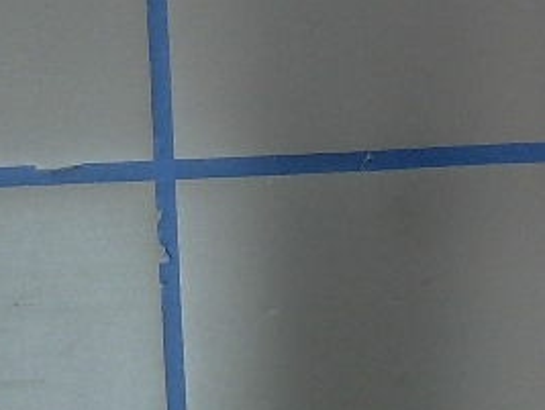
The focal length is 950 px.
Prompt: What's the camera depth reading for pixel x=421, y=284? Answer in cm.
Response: 47.8 cm

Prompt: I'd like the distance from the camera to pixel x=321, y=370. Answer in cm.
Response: 48.0 cm

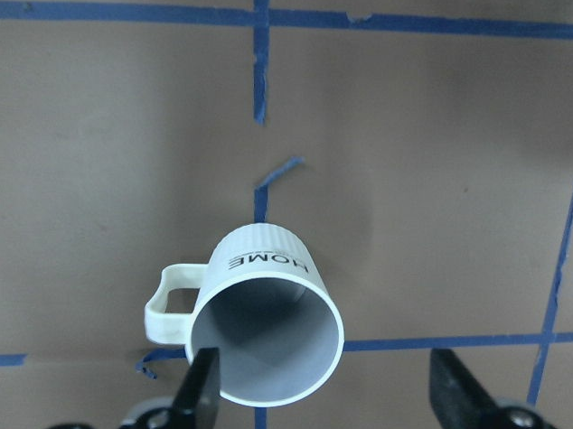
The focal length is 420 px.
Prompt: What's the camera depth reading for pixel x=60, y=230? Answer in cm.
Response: 29.0 cm

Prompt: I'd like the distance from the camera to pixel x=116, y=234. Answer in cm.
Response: 29.5 cm

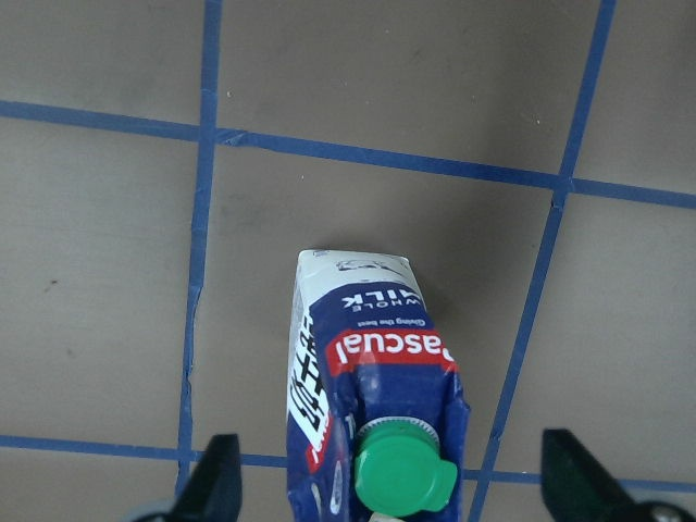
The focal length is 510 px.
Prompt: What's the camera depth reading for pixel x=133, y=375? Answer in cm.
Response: 36.0 cm

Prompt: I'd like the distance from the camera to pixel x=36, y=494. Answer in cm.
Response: 38.3 cm

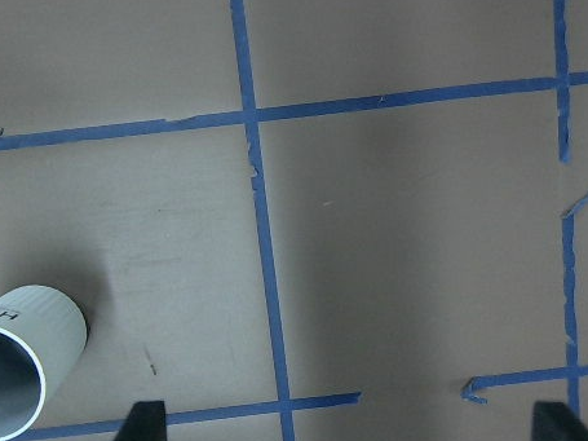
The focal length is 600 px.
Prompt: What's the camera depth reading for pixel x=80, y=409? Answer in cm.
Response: 49.7 cm

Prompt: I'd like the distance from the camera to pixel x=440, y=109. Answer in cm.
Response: 45.5 cm

